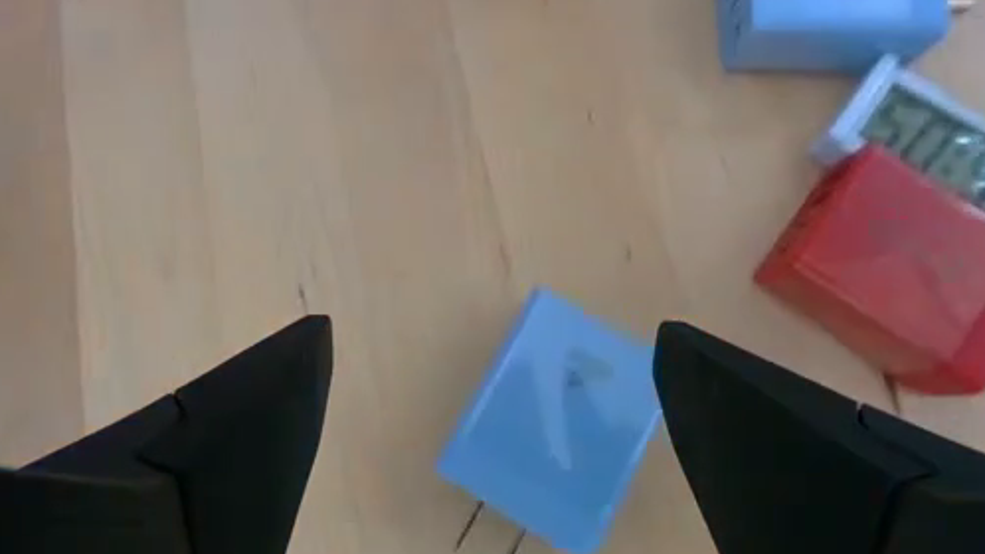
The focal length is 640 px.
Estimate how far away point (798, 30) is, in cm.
18.9
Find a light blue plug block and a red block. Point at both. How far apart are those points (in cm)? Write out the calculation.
Light blue plug block: at (558, 424), depth ~ 16.3 cm
Red block: at (914, 276), depth ~ 16.6 cm
Difference in the image plane ~ 10.1 cm
Depth difference = 16.6 - 16.3 = 0.3 cm
Straight-line distance = sqrt(difference in the image plane**2 + depth difference**2) = sqrt(10.1**2 + 0.3**2) = 10.1 cm
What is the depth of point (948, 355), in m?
0.160
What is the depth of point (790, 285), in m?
0.181
